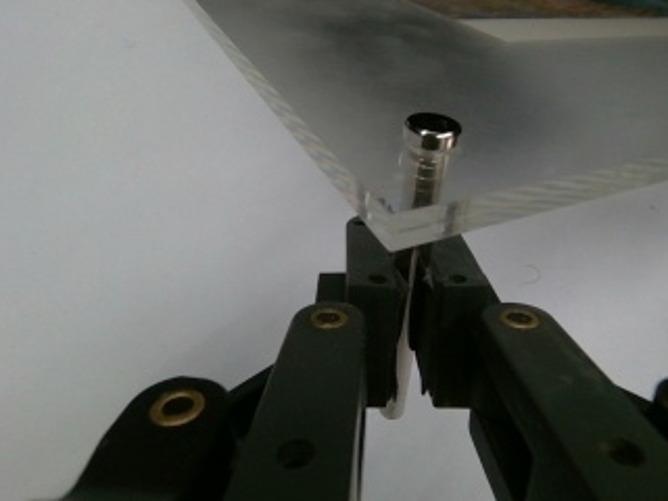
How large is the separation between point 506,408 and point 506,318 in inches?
0.55

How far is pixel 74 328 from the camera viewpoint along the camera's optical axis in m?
0.140

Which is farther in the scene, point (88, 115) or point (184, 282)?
point (88, 115)

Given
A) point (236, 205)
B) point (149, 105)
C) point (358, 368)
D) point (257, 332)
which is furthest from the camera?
point (149, 105)

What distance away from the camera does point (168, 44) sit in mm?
233

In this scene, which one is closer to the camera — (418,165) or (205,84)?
(418,165)

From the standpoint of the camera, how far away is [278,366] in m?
0.062

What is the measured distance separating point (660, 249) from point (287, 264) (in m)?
0.178

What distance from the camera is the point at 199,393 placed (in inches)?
2.50

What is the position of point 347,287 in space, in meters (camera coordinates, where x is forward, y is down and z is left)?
(0.080, 0.006, -0.003)

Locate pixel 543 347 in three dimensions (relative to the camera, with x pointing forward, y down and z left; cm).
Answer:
(6.4, 1.4, -3.1)

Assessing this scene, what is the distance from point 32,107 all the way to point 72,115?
0.016 m

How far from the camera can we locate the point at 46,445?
4.73 inches

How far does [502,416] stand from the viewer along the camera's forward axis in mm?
68

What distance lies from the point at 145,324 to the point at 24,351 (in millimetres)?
32

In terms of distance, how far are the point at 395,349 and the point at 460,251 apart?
0.024m

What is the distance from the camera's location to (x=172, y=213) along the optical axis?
6.73 inches

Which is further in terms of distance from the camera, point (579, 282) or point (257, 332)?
point (579, 282)

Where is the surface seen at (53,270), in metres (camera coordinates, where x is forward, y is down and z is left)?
(0.151, 0.006, 0.090)

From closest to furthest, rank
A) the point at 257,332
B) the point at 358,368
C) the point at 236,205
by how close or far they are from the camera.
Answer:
the point at 358,368 → the point at 257,332 → the point at 236,205

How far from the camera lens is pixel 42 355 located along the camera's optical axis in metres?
0.134

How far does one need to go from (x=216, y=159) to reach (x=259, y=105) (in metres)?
0.042

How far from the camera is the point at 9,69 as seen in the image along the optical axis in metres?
0.202
